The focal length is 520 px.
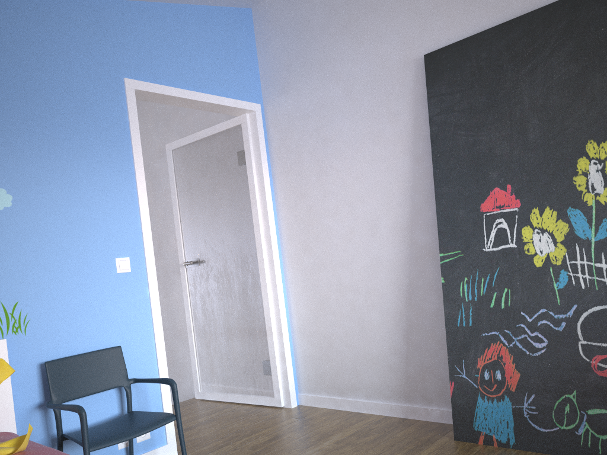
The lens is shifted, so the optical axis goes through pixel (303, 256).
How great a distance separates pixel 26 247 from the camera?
2471 millimetres

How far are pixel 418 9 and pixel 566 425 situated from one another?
2.22 metres

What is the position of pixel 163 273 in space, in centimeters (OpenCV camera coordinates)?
(-126, 15, 473)

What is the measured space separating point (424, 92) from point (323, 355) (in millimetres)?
1758

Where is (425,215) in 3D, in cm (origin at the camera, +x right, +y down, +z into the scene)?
(68, -22, 292)

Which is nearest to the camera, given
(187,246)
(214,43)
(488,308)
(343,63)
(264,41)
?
(488,308)

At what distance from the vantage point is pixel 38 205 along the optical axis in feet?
8.29

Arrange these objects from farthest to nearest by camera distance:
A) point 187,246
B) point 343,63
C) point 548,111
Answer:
point 187,246
point 343,63
point 548,111

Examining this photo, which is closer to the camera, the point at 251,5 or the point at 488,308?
the point at 488,308

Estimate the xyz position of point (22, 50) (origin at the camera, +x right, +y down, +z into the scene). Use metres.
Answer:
(-1.36, -1.00, 2.55)

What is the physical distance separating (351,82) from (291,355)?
1857 millimetres

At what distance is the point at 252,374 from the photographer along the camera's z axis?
12.5 ft

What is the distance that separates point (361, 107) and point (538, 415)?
1928mm

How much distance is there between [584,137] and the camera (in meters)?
2.27

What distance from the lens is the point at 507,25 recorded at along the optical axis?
2512 mm

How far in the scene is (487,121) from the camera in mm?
2569

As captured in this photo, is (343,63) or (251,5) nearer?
(343,63)

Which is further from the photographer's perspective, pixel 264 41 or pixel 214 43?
pixel 264 41

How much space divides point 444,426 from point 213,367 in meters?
1.91

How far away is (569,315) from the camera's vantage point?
7.52 feet

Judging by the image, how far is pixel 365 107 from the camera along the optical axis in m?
3.14

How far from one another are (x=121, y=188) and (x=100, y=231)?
28 centimetres

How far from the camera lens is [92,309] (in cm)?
267
